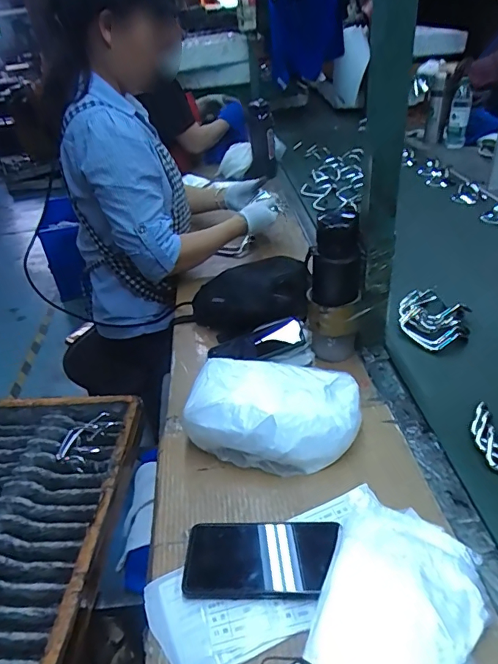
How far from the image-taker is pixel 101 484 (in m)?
0.841

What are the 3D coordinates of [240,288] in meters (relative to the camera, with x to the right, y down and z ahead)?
(-0.015, -0.076, 0.834)

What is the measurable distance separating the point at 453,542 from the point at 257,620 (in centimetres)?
21.5

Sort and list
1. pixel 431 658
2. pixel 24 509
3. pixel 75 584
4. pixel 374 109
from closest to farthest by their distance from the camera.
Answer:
pixel 431 658 → pixel 374 109 → pixel 75 584 → pixel 24 509

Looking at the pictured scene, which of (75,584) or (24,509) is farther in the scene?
(24,509)

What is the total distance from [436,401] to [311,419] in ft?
0.665

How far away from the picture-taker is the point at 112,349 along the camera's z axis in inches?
48.82

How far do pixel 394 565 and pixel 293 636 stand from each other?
113 millimetres

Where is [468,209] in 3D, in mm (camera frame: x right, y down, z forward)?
(570, -318, 1220)

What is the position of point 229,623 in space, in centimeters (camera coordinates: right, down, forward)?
(-1.9, 27.4, 44.1)

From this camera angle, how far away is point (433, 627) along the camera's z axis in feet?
1.306

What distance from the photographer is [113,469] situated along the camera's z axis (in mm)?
858

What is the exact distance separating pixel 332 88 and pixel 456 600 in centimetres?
217.3

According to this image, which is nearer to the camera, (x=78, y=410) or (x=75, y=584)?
(x=75, y=584)

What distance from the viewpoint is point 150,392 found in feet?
4.145

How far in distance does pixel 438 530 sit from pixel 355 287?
34.5 cm

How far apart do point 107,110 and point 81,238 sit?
12.15 inches

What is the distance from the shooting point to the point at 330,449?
1.880 feet

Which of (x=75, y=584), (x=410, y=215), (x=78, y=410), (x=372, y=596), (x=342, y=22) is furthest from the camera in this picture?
(x=342, y=22)

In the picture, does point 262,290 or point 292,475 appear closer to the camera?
point 292,475

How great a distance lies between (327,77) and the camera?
2.045 m

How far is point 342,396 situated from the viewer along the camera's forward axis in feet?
1.954

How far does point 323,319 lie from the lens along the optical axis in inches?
27.66
